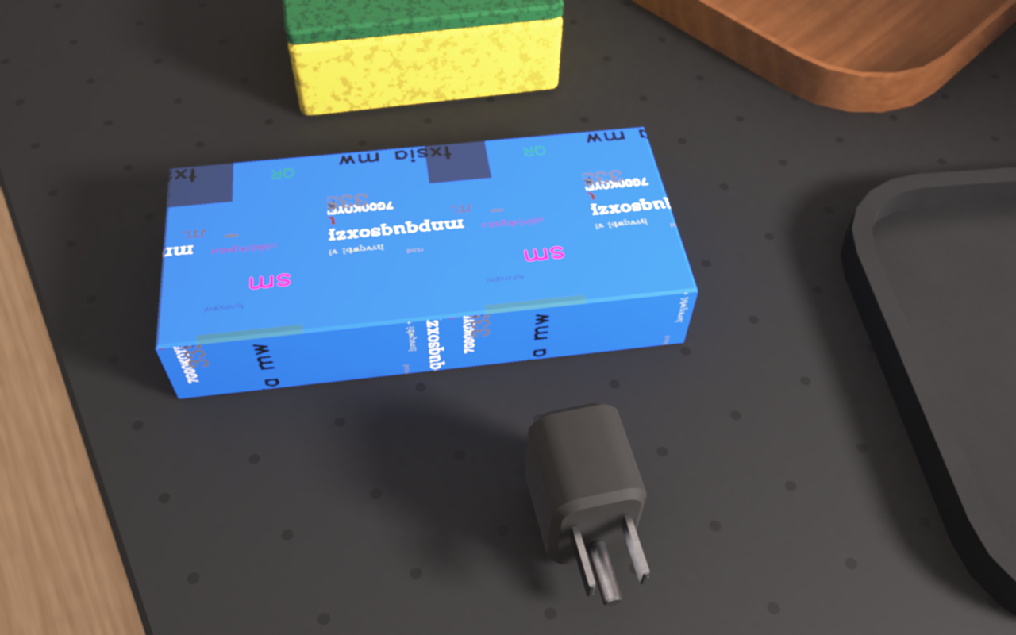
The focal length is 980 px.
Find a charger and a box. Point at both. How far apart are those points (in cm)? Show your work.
Charger: at (586, 493), depth ≈ 22.2 cm
Box: at (417, 261), depth ≈ 27.4 cm
Gap across the image ≈ 7.0 cm
Depth gap = 27.4 - 22.2 = 5.2 cm
Distance = √(gap across the image² + depth gap²) = √(7.0² + 5.2²) = 8.7 cm
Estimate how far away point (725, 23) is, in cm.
36.1
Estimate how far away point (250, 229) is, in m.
0.279
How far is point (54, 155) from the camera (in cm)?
33.2
